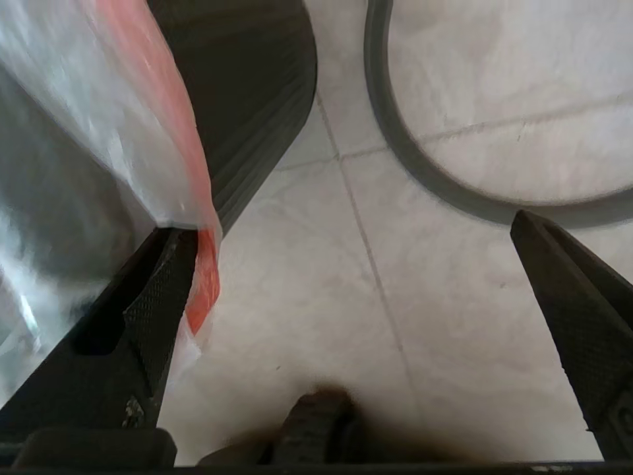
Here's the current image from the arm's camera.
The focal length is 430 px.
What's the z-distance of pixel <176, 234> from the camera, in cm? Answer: Somewhere near 10.3 cm.
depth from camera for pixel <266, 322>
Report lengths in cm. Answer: Somewhere near 48.7 cm.
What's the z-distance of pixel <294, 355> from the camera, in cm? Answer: Around 50.5 cm.
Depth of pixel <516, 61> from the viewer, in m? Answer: Somewhere near 0.275 m.
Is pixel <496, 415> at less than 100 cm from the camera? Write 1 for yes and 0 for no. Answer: 1
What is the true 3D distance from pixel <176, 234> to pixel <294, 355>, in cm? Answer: Somewhere around 42.6 cm.
